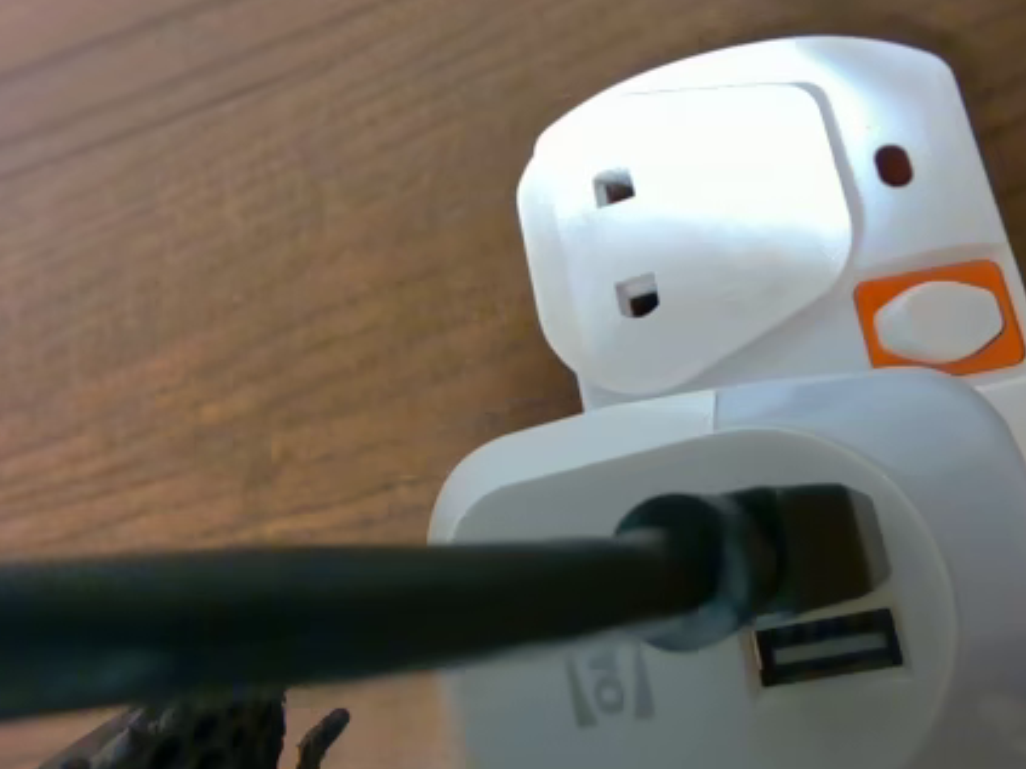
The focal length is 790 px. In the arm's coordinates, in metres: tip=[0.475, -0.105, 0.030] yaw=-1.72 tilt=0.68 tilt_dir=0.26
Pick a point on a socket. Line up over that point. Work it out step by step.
Socket: at (692, 190)
Where the gripper would land: (611, 693)
Offset right in the picture ≈ 0.009 m
Offset up in the picture ≈ 0.069 m
Picture right, in the arm's axes = (cos(yaw), sin(yaw)) = (cos(-1.72), sin(-1.72)) = (-0.149, -0.989)
Picture up, in the arm's axes = (-sin(yaw), cos(yaw)) = (0.989, -0.149)
Move = offset right * picture right + offset up * picture up = 0.009 * (-0.149, -0.989) + 0.069 * (0.989, -0.149) = (0.067, -0.019) m
Target = tip + move = (0.475, -0.105) + (0.067, -0.019) = (0.542, -0.124) m
Distance to move = sqrt(0.067^2 + (-0.019)^2) = 0.070 m
Already lined up (within 0.02 m)? 0.070 >= 0.02, so no
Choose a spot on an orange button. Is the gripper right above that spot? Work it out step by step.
Orange button: at (939, 323)
Where the gripper would land: (611, 693)
Offset right in the picture ≈ 0.041 m
Offset up in the picture ≈ 0.049 m
Picture right, in the arm's axes = (cos(yaw), sin(yaw)) = (cos(-1.72), sin(-1.72)) = (-0.149, -0.989)
Picture up, in the arm's axes = (-sin(yaw), cos(yaw)) = (0.989, -0.149)
Move = offset right * picture right + offset up * picture up = 0.041 * (-0.149, -0.989) + 0.049 * (0.989, -0.149) = (0.042, -0.048) m
Target = tip + move = (0.475, -0.105) + (0.042, -0.048) = (0.517, -0.153) m
Distance to move = sqrt(0.042^2 + (-0.048)^2) = 0.064 m
Lined up (within 0.02 m)? 0.064 >= 0.02, so no
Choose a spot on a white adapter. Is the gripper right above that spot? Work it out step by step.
White adapter: at (743, 614)
Where the gripper would land: (611, 693)
Offset right in the picture ≈ 0.024 m
Offset up in the picture ≈ 0.014 m
Picture right, in the arm's axes = (cos(yaw), sin(yaw)) = (cos(-1.72), sin(-1.72)) = (-0.149, -0.989)
Picture up, in the arm's axes = (-sin(yaw), cos(yaw)) = (0.989, -0.149)
Move = offset right * picture right + offset up * picture up = 0.024 * (-0.149, -0.989) + 0.014 * (0.989, -0.149) = (0.010, -0.026) m
Target = tip + move = (0.475, -0.105) + (0.010, -0.026) = (0.485, -0.131) m
Distance to move = sqrt(0.010^2 + (-0.026)^2) = 0.028 m
Lined up (within 0.02 m)? 0.028 >= 0.02, so no
